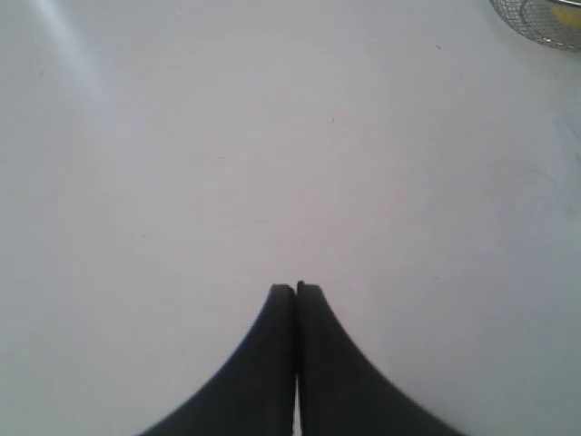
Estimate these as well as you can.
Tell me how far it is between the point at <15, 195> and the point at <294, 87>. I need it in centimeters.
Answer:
22.1 centimeters
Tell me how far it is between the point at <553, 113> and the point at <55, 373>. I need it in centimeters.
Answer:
34.3 centimeters
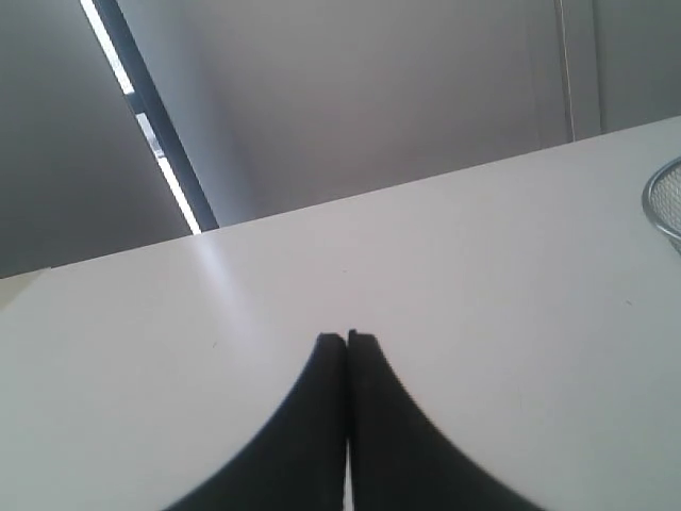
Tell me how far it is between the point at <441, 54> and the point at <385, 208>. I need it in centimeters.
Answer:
33.7 centimeters
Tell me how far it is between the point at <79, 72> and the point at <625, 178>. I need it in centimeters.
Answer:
82.5 centimeters
